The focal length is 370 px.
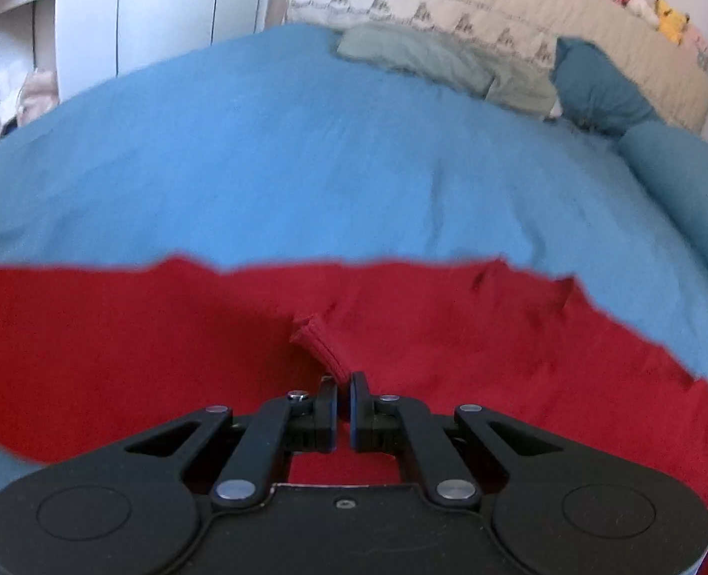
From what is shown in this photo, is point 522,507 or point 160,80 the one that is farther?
point 160,80

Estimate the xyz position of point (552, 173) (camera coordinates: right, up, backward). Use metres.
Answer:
(0.335, 0.194, -0.544)

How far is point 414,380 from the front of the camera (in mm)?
208

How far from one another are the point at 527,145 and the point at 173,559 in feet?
2.50

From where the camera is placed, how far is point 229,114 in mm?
432

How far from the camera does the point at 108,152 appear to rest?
31.8cm

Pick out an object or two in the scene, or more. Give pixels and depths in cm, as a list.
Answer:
- red garment (125, 340): 18.4 cm
- pillows (440, 58): 83.6 cm
- bed sheet (300, 165): 36.4 cm

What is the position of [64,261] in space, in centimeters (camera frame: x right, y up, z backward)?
(-21.2, 2.1, -21.1)

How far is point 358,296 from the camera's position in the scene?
9.78 inches

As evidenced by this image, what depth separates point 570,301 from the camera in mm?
292

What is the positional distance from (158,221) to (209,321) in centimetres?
11.4

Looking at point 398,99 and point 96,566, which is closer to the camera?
point 96,566

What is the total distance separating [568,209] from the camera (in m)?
0.45

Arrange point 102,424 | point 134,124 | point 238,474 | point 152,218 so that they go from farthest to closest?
1. point 134,124
2. point 152,218
3. point 102,424
4. point 238,474

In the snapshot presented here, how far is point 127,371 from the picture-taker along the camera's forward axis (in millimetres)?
172

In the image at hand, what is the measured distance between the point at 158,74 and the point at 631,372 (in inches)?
30.72

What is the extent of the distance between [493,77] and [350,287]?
35.38 inches

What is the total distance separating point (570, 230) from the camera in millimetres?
408
